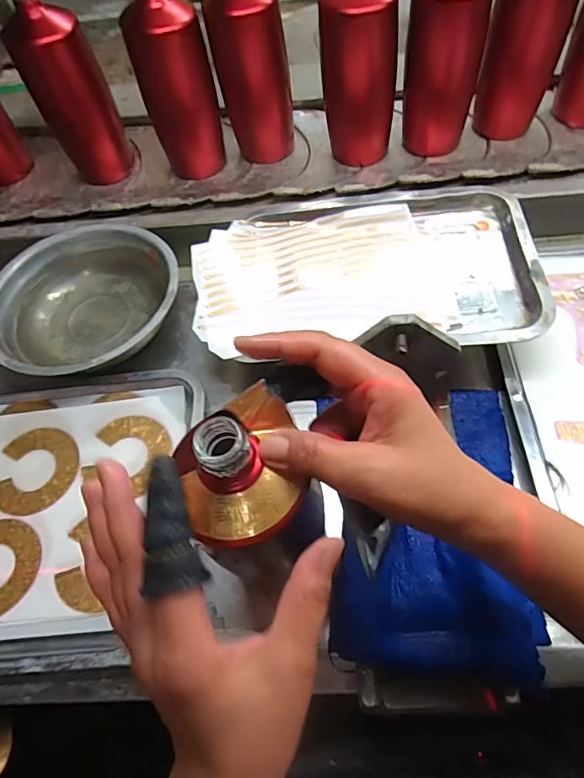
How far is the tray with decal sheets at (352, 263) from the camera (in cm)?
47.2
